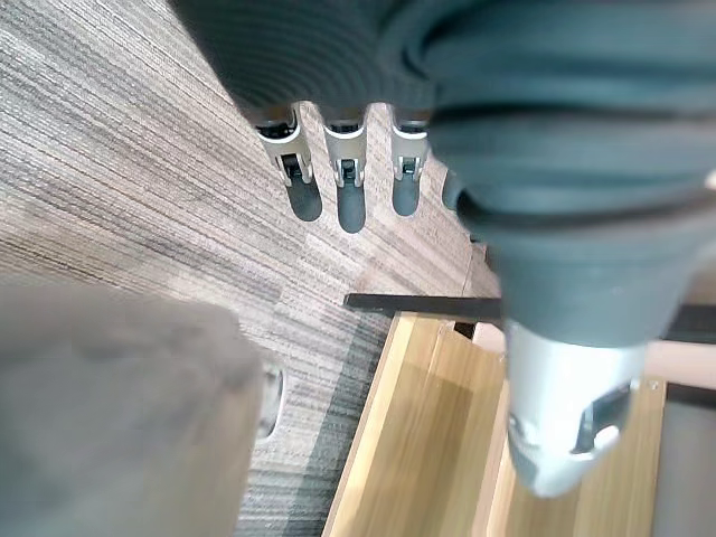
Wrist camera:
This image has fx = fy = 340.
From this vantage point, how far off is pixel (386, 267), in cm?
56 cm
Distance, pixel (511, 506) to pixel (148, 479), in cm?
28 cm
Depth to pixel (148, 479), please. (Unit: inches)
4 in
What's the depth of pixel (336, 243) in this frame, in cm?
50 cm
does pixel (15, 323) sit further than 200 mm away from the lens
no
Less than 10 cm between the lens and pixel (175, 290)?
no
